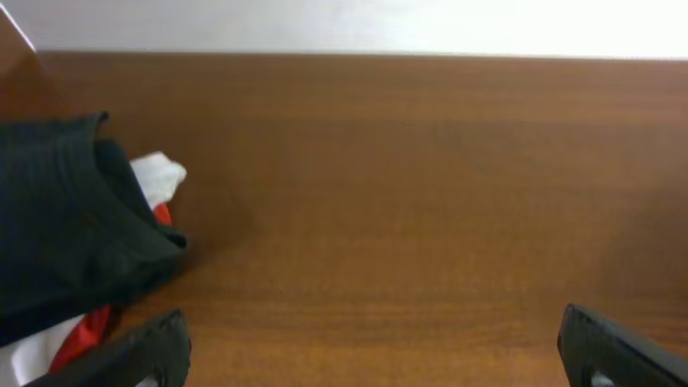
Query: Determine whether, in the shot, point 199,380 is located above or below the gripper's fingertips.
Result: Below
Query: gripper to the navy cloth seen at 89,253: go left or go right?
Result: Left
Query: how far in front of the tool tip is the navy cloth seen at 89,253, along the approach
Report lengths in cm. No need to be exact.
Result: 15 centimetres
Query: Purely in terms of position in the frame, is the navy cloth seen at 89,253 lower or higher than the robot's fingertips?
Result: Higher
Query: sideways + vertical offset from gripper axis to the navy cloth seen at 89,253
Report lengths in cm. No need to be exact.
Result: Left by 20 centimetres and down by 8 centimetres
